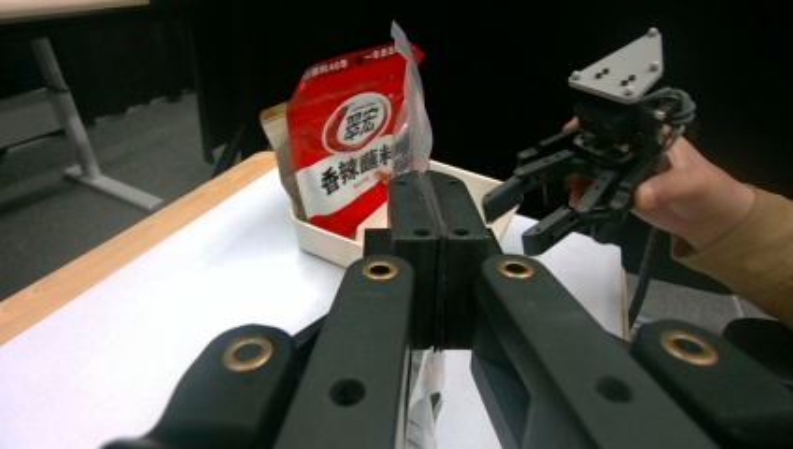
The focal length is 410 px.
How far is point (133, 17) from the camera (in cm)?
108.4
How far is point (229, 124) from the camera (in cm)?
152.9
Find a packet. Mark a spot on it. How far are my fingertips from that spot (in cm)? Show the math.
Where the fingertips would meet: at (414, 207), depth ≈ 10.8 cm
Packet: at (348, 98), depth ≈ 38.4 cm
Ahead = object depth - fingertip depth = 38.4 - 10.8 = 27.6 cm
Right of the fingertips ≈ -5.0 cm
Down from the fingertips ≈ -11.5 cm
Straight-line distance = √(ahead² + right² + down²) = √(27.6² + (-5.0)² + (-11.5)²) = 30.3 cm
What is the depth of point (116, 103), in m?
2.159
